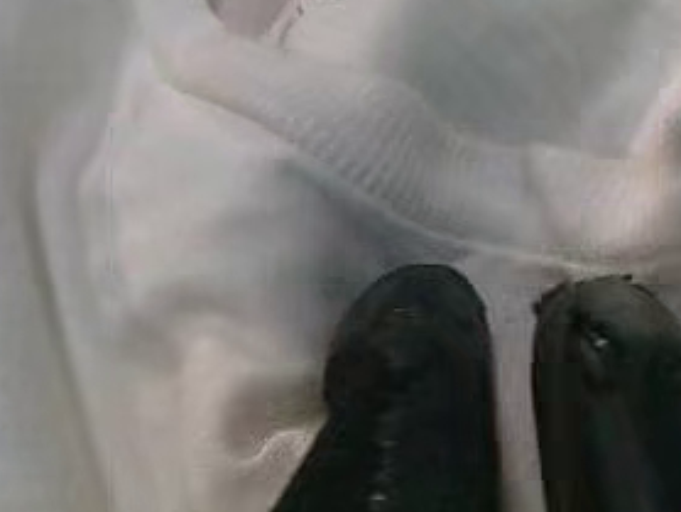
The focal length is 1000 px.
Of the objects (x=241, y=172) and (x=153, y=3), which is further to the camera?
(x=153, y=3)

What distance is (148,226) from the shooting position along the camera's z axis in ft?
0.358

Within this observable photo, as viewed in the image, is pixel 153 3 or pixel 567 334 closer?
pixel 567 334

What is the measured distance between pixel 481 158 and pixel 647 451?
0.149ft

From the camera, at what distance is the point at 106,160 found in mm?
122

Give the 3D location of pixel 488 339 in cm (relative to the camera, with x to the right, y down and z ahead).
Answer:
(1.3, 0.8, 9.0)

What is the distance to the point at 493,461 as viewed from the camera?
2.77 inches

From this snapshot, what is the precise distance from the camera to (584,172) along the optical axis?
0.102m

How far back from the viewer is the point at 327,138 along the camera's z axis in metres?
0.102

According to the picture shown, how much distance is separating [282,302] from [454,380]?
2.6 cm

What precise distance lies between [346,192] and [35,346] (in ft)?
0.122

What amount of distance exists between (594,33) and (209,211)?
0.153ft

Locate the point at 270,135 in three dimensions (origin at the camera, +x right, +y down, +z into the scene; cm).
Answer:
(-0.7, -1.3, 10.5)

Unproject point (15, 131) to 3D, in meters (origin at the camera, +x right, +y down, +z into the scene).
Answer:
(-0.040, -0.016, 0.125)

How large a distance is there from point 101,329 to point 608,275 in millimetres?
54

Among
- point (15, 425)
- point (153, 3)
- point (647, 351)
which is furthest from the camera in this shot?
point (153, 3)

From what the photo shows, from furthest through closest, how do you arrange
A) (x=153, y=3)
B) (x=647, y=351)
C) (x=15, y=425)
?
(x=153, y=3) > (x=15, y=425) > (x=647, y=351)

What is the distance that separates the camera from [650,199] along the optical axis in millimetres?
97

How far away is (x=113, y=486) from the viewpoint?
0.102m

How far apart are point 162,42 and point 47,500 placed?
0.193ft

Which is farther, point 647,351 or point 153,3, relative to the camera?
point 153,3

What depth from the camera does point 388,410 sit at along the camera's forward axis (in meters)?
0.075

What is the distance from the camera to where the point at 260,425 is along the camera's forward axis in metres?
0.096
